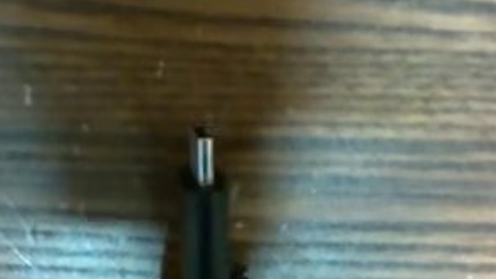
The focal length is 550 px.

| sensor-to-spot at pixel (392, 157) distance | 4 inches |
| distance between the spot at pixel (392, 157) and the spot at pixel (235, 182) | 1 inch |
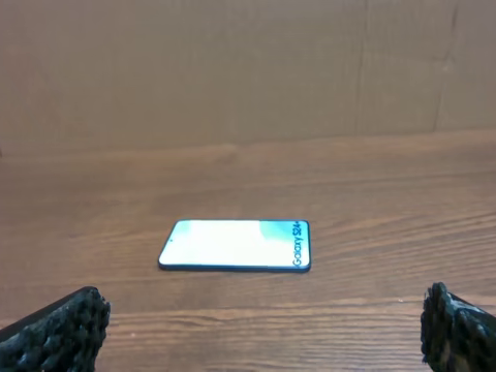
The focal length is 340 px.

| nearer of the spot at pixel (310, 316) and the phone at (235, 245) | The spot at pixel (310, 316) |
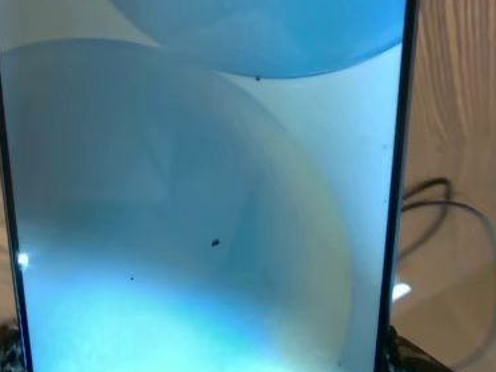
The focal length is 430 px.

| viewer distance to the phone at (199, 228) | 3 inches |
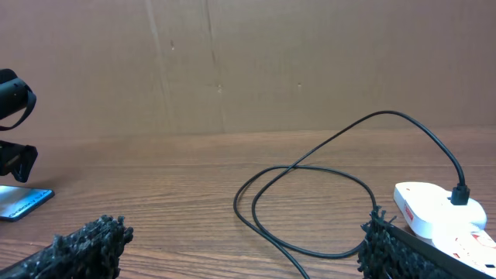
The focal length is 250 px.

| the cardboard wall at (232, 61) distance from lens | 23 inches |
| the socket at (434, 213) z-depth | 11 inches |
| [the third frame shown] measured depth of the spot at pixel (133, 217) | 3 inches |
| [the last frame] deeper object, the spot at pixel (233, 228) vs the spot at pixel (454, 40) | The spot at pixel (454, 40) |
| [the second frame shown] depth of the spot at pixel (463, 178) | 18 inches |
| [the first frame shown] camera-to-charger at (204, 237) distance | 4 inches |
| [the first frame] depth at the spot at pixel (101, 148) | 3 inches |
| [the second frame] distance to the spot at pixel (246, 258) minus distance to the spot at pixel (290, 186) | -5 inches |
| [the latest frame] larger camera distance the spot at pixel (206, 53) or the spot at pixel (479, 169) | The spot at pixel (206, 53) |
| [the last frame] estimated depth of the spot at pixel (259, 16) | 21 inches |
